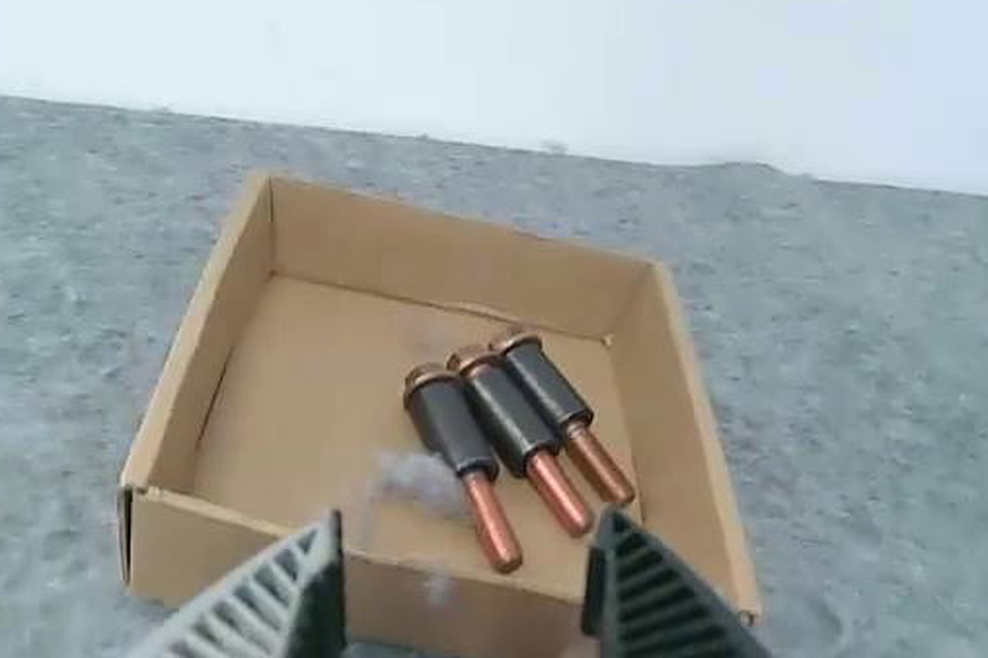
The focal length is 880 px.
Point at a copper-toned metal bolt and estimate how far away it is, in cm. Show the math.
Pixel: (519, 349)
Edge pixels: (506, 332), (630, 499)
Span in pixels = √((630 − 506)² + (499 − 332)²) = 208 px
Actual span ≈ 6.7 cm
Depth = focal length × actual span / span in pixels = 880 × 6.7 / 208 = 28.3 cm
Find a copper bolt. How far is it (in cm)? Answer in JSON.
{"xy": [494, 530], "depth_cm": 23.8}
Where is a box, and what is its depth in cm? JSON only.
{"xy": [334, 291], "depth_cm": 31.1}
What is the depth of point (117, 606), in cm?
21.2
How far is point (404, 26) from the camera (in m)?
0.39
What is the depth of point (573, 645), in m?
0.21
